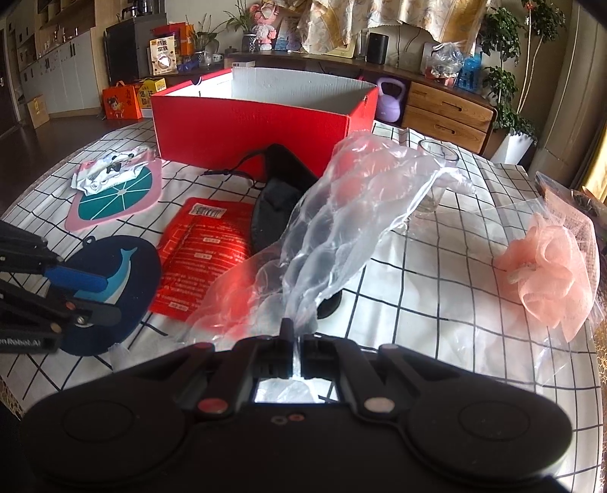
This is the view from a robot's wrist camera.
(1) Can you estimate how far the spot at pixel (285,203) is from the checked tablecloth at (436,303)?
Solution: The distance separating the checked tablecloth at (436,303) and the spot at pixel (285,203) is roughly 17.3 cm.
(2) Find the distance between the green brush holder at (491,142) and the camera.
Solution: The camera can't see the green brush holder from here.
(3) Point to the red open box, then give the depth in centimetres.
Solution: (266,121), 27.6 cm
